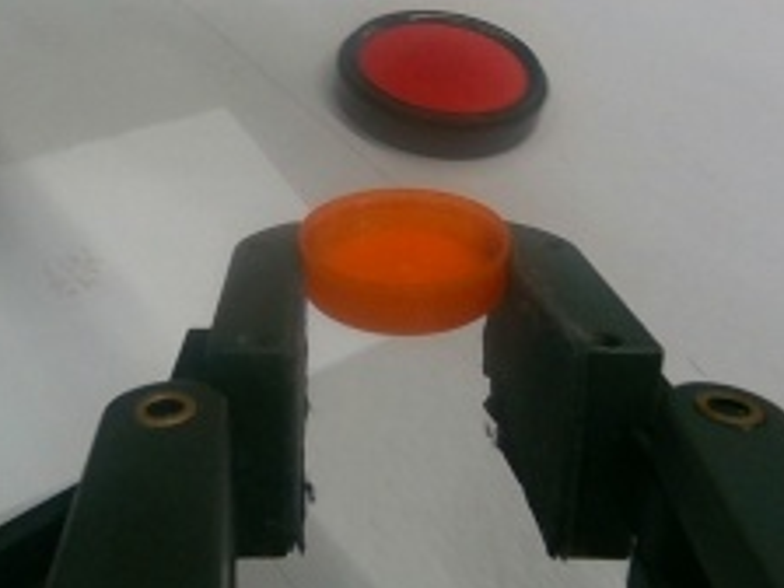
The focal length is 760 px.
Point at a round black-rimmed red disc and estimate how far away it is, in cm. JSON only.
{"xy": [442, 78], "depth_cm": 24.3}
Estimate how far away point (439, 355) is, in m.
0.18
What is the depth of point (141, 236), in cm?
20.1
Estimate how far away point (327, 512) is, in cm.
15.1
